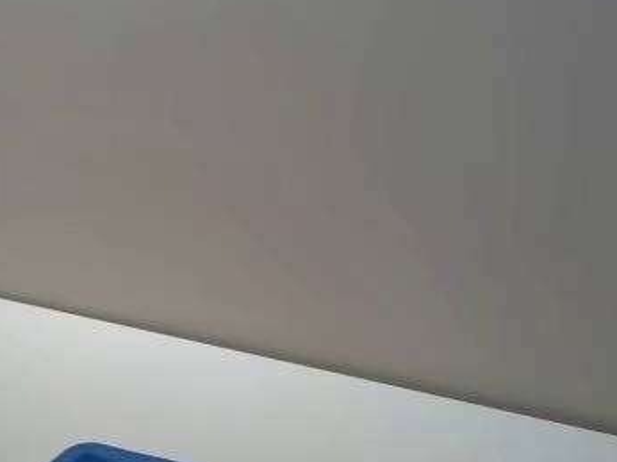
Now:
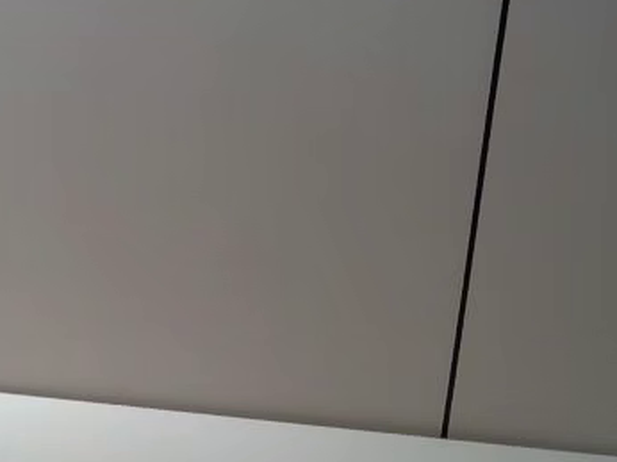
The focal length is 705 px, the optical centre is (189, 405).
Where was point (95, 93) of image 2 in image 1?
[375, 21]
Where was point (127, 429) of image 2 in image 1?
[363, 407]
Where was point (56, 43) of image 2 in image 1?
out of view
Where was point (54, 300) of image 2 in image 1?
[294, 256]
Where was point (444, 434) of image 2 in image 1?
out of view
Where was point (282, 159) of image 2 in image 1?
[606, 105]
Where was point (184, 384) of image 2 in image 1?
[430, 362]
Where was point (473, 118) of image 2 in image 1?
out of view
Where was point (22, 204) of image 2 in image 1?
[273, 148]
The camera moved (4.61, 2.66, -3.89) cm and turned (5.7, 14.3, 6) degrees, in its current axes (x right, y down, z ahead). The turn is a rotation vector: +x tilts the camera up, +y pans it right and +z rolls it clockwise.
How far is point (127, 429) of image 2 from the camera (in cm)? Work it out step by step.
Same point in image 1: (363, 407)
Lens distortion: small
Corrected for the turn = (363, 407) rotated by (-5.7, -14.3, -6) degrees = (187, 468)
Parallax in x = 187 - 127 = 60 px
Pixels from centre = 187 - 189 = -2 px
Depth = (focal length * move right - pixels from centre * move ahead) / parallax = (705 * 4.61 - (-2) * (-3.89)) / 60 = (3250.05 - 7.78) / 60 = 3242.27 / 60 = 54.0 cm
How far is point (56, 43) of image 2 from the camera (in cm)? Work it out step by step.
Same point in image 1: out of view, so can't triangulate
Depth by eye ≈ 48.7 cm
